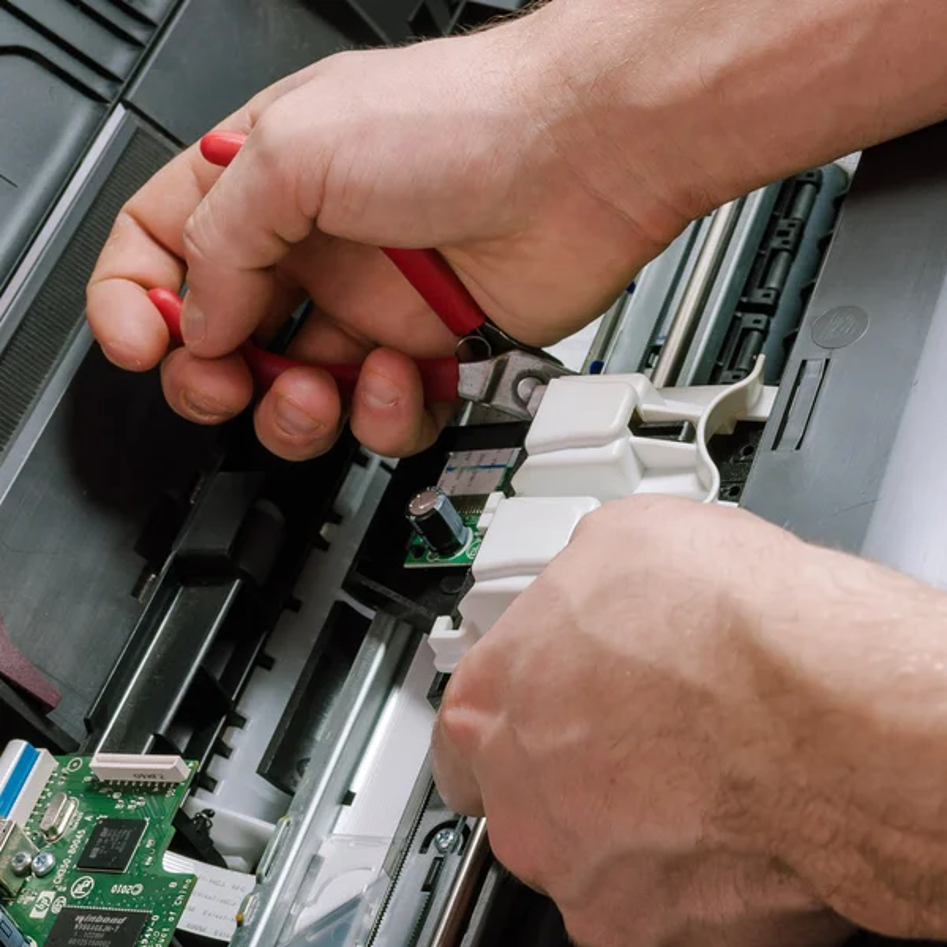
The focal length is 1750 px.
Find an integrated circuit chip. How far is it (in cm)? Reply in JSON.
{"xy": [111, 845], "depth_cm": 48.2}
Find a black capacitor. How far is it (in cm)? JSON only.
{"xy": [437, 521], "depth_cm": 46.2}
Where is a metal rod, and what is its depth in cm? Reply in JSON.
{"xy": [696, 294], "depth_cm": 48.4}
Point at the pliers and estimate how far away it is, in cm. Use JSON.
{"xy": [449, 300], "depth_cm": 48.5}
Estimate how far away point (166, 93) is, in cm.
53.7
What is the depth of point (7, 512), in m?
0.49
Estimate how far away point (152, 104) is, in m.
0.53
